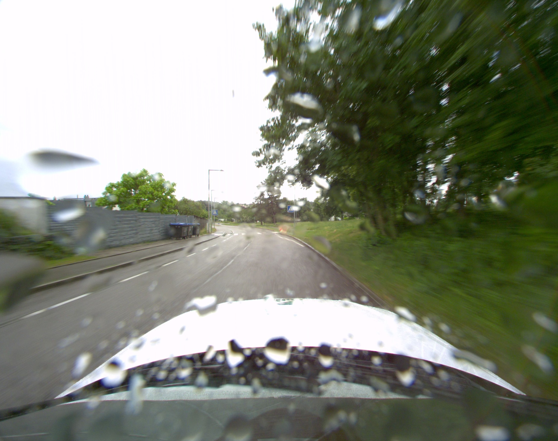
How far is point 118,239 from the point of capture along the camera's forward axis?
37.9 feet

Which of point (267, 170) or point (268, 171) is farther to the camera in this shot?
point (268, 171)

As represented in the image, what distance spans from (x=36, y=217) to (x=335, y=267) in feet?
36.0

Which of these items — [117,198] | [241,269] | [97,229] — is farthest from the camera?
[117,198]

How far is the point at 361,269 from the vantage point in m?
5.62

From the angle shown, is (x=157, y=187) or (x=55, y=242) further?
(x=157, y=187)

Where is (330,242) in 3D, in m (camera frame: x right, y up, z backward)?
(2.97, -1.44, -13.04)

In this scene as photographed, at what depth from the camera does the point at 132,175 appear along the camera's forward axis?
2013cm

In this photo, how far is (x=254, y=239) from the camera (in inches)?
705

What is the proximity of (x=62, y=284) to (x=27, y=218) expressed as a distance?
15.2ft

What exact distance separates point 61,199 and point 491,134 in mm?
63187

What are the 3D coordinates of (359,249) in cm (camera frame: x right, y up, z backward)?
(292, -111, -791)

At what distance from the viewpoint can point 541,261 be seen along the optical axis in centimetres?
339

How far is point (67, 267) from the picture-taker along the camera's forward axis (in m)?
6.81

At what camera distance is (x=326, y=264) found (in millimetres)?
7080

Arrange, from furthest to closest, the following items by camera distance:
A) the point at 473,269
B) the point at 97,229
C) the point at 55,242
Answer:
the point at 97,229, the point at 55,242, the point at 473,269

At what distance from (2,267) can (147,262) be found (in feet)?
11.9

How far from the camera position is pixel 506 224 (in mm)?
5485

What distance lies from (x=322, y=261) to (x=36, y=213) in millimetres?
10742

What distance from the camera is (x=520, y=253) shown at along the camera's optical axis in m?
3.65

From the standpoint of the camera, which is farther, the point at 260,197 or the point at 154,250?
the point at 260,197

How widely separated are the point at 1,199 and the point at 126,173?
13525 mm

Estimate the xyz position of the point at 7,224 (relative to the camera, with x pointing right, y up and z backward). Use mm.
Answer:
(-8718, -165, -6608)
